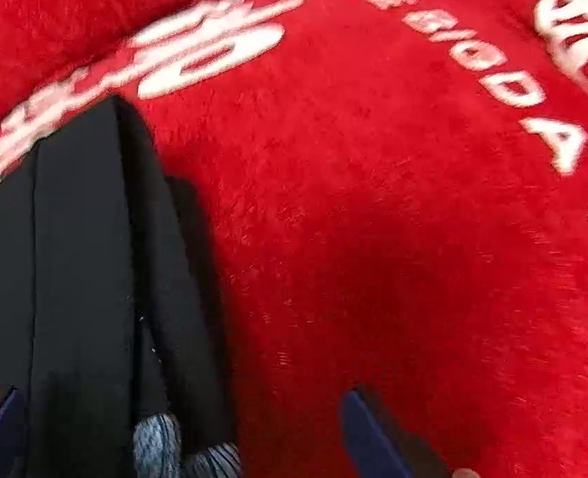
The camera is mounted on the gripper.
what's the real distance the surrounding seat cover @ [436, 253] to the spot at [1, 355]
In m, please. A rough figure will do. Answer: 0.17 m
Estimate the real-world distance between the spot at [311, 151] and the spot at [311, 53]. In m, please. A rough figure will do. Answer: 0.10 m
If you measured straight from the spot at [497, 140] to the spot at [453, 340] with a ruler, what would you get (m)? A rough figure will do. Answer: 0.10 m
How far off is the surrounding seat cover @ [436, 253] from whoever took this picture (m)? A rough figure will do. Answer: 0.16 m
